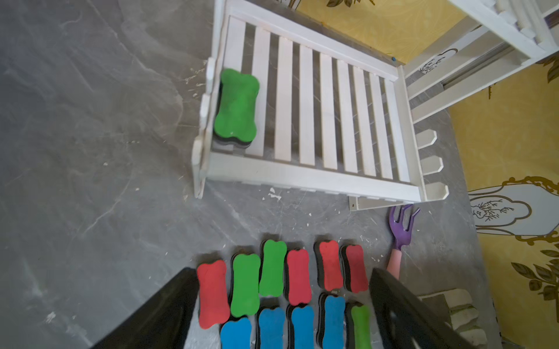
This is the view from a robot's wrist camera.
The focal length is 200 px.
How far ahead along the tool axis is the side pickets at pixel (205, 105) from the TCP? Give it in mm.
=> About 96 millimetres along the axis.
move needed by the fingertips to reach the slats at pixel (328, 105), gripper frame
Give it in mm.
=> Shift 63 millimetres right, 42 millimetres up and 204 millimetres forward.
need to line up on the side pickets at pixel (205, 105), how much each way
Give it in mm.
=> Slide 59 millimetres left and 61 millimetres up.
